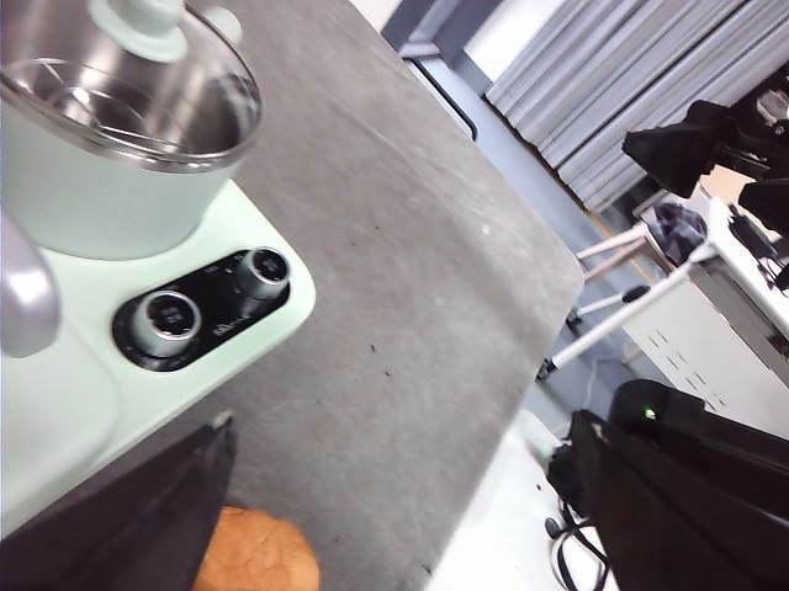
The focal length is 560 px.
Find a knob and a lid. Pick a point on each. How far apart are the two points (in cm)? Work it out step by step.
Knob: pixel (165, 320), depth ≈ 31.2 cm
Lid: pixel (136, 80), depth ≈ 35.9 cm
Difference across the image ≈ 15.6 cm
Depth difference = 35.9 − 31.2 = 4.7 cm
Distance = √(difference across the image² + depth difference²) = √(15.6² + 4.7²) = 16.3 cm
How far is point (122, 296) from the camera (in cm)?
32.3
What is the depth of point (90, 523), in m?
0.081
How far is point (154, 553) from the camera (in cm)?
9.1
